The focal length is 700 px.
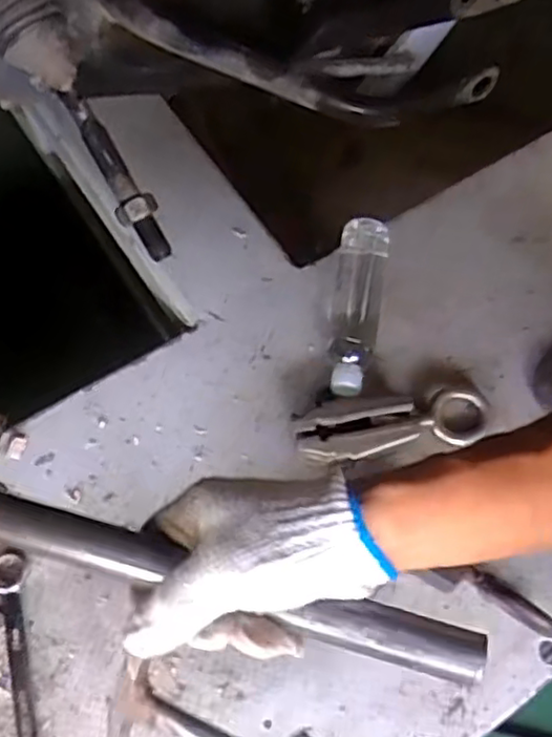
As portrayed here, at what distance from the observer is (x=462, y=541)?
350mm

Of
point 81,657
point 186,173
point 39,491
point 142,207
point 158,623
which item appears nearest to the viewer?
point 158,623

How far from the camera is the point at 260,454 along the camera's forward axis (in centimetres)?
71.9

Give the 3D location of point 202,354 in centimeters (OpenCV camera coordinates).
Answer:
(-8.0, -1.5, 76.6)

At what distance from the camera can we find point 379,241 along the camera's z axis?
79.7cm

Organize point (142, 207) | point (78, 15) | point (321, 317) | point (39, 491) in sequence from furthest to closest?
point (321, 317) > point (39, 491) > point (78, 15) > point (142, 207)

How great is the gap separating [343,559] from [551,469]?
0.12m

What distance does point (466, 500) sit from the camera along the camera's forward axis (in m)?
0.34

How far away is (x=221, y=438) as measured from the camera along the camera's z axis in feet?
2.39

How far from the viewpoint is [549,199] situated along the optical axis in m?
0.83

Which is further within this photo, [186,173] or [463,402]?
[186,173]

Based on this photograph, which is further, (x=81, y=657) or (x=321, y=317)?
(x=321, y=317)

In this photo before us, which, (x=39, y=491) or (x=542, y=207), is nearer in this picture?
(x=39, y=491)

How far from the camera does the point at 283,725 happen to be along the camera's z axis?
0.60 meters

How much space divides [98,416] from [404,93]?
2.927 ft

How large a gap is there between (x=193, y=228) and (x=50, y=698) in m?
0.52

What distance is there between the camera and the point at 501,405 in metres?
0.72

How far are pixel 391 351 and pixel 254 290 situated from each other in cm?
17.4

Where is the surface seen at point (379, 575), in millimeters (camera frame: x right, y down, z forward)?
(52, 104, 349)

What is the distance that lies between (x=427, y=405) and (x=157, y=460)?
0.28 meters

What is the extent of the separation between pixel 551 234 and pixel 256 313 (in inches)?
14.34

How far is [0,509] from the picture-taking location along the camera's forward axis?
0.38 metres

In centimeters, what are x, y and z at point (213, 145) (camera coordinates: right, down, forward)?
(-11.7, -42.3, 133.9)
